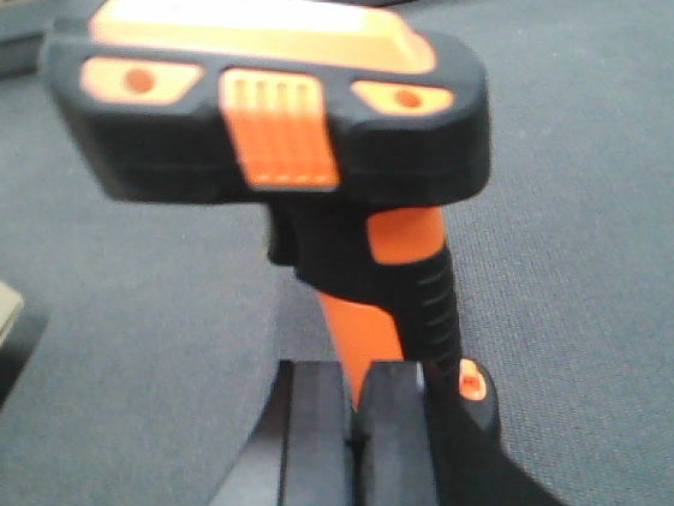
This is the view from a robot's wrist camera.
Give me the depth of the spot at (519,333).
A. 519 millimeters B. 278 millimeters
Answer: B. 278 millimeters
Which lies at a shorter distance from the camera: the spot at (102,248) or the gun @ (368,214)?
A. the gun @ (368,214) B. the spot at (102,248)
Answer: A. the gun @ (368,214)
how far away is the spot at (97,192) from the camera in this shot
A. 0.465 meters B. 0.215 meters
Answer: A. 0.465 meters
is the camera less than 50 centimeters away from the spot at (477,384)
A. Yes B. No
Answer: A. Yes
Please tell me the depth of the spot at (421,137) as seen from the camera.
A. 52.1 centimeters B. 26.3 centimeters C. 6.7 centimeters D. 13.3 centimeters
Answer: D. 13.3 centimeters
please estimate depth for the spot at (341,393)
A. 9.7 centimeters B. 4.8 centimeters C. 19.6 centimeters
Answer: A. 9.7 centimeters
